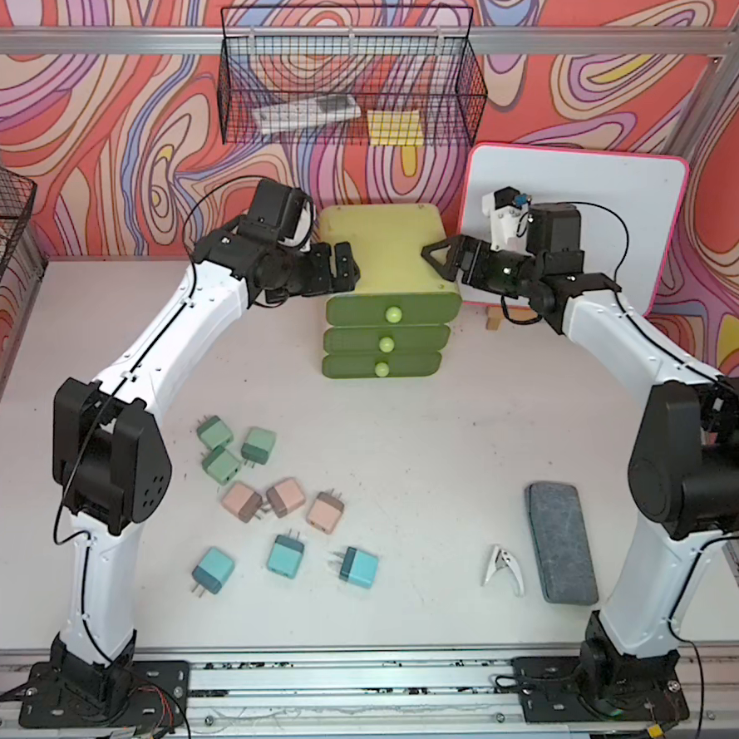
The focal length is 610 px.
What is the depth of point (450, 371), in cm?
104.8
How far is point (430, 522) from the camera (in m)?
0.891
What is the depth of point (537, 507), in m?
0.867
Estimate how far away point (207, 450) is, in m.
0.949
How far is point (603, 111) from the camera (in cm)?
103.0
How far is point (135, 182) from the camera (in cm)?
113.0
